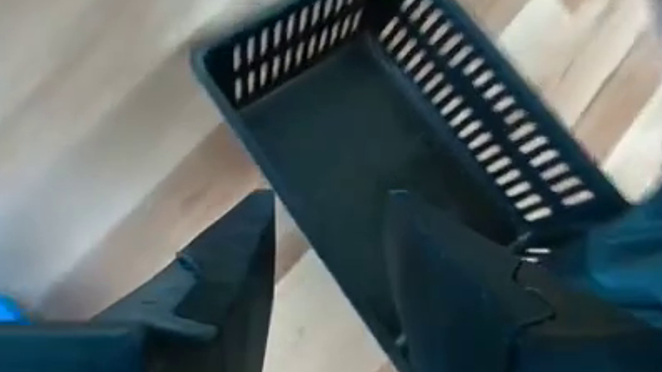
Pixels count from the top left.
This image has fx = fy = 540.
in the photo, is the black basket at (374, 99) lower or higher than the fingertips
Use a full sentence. The black basket at (374, 99) is higher in the photo.
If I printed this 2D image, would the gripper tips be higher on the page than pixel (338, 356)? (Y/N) Y.
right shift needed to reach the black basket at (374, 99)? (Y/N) Y
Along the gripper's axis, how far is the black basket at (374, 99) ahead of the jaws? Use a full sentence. The axial distance from the jaws to the black basket at (374, 99) is 8 in.
